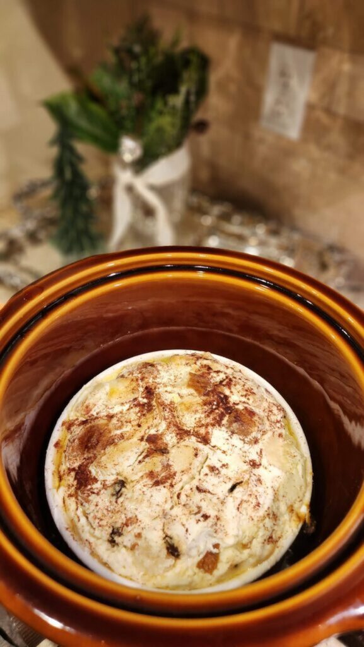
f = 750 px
In the real world, how long is the green leaf seen at (84, 119)?
Options: 0.190 m | 0.043 m | 0.402 m | 0.090 m

0.090 m

What's the range from the camera to the green leaf seen at (84, 119)?
Options: 0.430 m | 3.052 m | 0.827 m | 1.589 m

0.827 m

Measured side to side, is the green leaf seen at (84, 119) larger than 0.07 m?
Options: Yes | No

No

